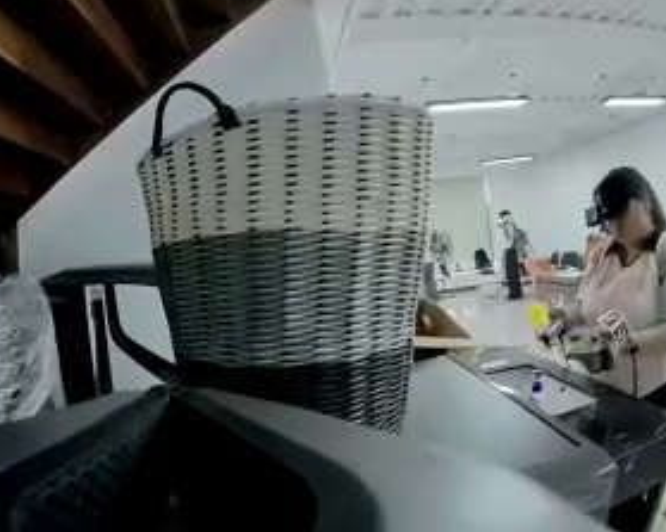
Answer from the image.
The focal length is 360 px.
[request] Say the depth of pixel 103,323. Answer in cm. Roughly is fine. Don't use digits.
[reply] One hundred eight centimetres.
[request] Pixel 476,34 is how far from the camera, in cm? Roughly is fine. Don't use digits.
[reply] Two hundred sixty-two centimetres.
[request] camera to pixel 173,141 distance pls
Answer in cm. Roughly is fine. Don't use digits.
[reply] Thirty-nine centimetres.
[request] Could you estimate how far pixel 481,242 is from the camera, in cm? Roughly is fine. Don't use digits.
[reply] Four hundred forty-five centimetres.
[request] Length of the straight line joining pixel 485,411 and pixel 132,294, in cm? Roughly is fine. Don't use digits.
[reply] One hundred six centimetres.
[request] Kindly provide the distance between pixel 481,242 and pixel 173,141. Answer in cm. Roughly is fine. Don't use digits.
[reply] Four hundred forty-nine centimetres.
[request] Find the distance between pixel 132,294 and the camera. Answer in cm. Roughly is fine. Don't use digits.
[reply] One hundred ten centimetres.
[request] What's the camera depth reading for pixel 435,48, in cm? Roughly is fine. Don't use digits.
[reply] Two hundred seventy-eight centimetres.
